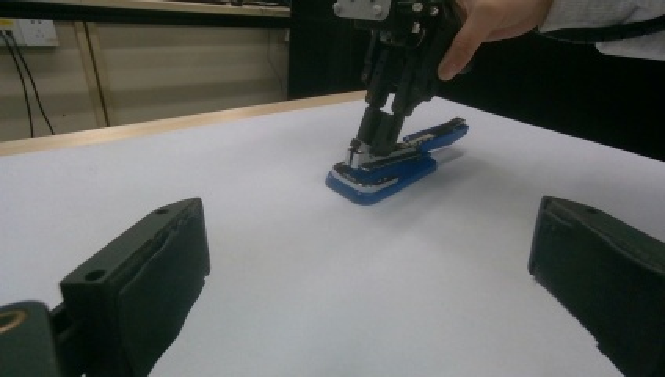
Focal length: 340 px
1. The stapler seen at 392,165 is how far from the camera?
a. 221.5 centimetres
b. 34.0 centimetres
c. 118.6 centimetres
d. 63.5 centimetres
b
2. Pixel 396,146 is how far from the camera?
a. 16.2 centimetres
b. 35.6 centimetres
b
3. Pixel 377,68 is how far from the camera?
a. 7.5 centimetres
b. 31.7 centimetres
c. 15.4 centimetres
b
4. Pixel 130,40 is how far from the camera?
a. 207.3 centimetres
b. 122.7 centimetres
b
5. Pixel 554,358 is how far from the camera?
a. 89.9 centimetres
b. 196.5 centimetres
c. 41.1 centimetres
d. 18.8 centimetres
d
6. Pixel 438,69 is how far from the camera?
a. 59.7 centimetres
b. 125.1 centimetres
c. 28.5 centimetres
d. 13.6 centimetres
c
